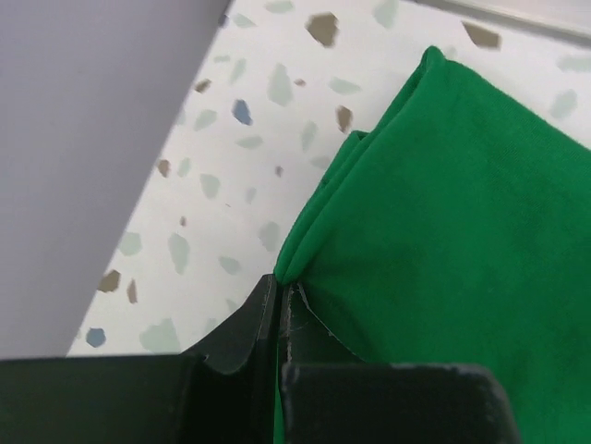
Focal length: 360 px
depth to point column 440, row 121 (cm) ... 14
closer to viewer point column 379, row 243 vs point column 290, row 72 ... point column 379, row 243
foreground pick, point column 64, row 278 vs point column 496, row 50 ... point column 496, row 50
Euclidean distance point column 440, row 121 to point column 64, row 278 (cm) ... 23
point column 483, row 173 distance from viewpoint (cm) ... 14
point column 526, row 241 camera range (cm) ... 13
